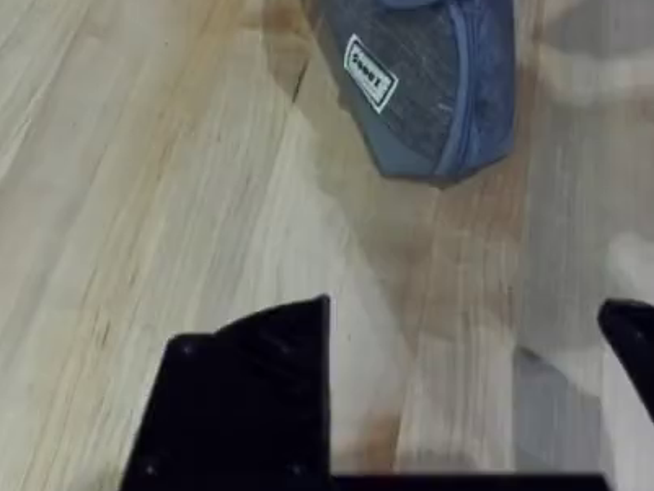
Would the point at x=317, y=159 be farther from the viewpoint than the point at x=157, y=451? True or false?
True
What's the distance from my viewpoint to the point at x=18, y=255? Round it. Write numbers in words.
Thirty centimetres
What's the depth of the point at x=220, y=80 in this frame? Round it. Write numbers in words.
Thirty-five centimetres
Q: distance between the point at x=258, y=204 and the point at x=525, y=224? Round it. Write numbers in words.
Fourteen centimetres
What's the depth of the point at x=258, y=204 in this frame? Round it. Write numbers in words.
Thirty-two centimetres
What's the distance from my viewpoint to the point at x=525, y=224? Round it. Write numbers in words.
Thirty-two centimetres
